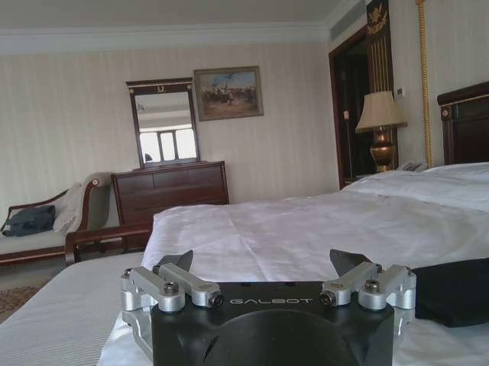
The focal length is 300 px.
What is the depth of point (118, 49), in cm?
340.2
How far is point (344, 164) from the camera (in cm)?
391.1
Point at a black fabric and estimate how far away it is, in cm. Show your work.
Pixel: (33, 220)
Endpoints: (27, 208), (30, 234)
Span in pixels = √((30 - 27)² + (234 - 208)²) = 26 px
Real span ≈ 26.2 cm
Distance = focal length × real span / span in pixels = 300 × 26.2 / 26 = 302.3 cm
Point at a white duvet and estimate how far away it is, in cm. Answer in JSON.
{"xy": [415, 220], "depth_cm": 98.7}
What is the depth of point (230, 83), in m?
3.670
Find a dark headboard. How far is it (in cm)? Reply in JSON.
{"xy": [464, 106], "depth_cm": 207.9}
